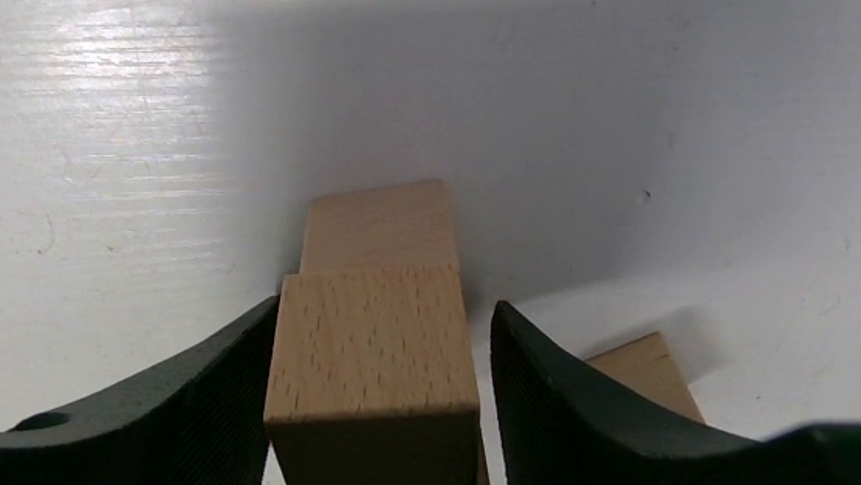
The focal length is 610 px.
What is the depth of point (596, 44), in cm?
11.1
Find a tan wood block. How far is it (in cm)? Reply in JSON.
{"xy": [373, 346], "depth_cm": 8.9}
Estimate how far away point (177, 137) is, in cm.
12.0
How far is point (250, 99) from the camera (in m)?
0.115
